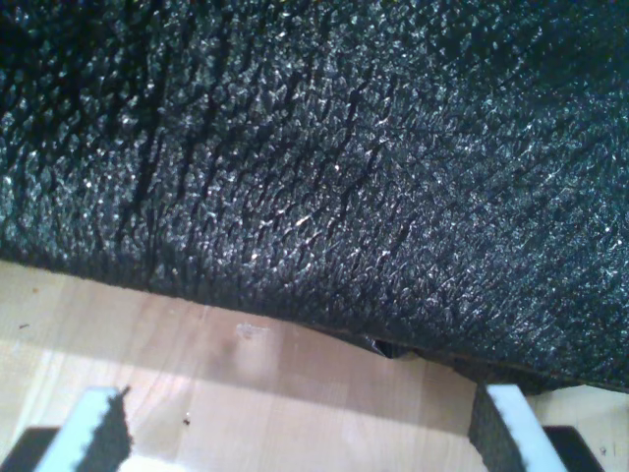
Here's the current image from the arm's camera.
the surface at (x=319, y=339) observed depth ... 13.7 inches
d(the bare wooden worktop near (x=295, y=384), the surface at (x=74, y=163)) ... 6.6 inches
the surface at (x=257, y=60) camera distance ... 11.7 inches
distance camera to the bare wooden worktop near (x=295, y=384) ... 13.4 inches
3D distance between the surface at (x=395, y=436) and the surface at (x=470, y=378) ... 2.1 inches
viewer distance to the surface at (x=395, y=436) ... 13.3 inches
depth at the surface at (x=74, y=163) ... 10.5 inches
